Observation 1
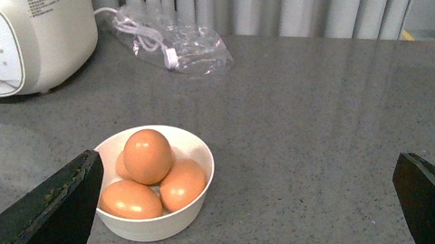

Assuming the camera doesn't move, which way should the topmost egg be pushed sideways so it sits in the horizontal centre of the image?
right

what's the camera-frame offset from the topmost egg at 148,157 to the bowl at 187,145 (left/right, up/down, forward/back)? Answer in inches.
1.2 to the right, 0.1 up, 1.8 forward

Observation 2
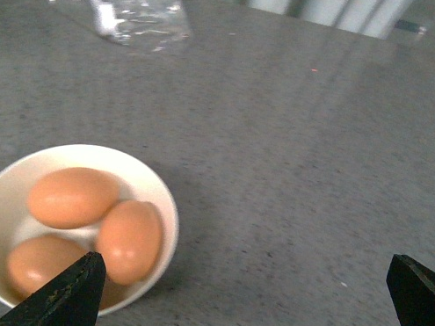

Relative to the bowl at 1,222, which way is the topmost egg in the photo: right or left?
right

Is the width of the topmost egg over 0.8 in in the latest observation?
yes

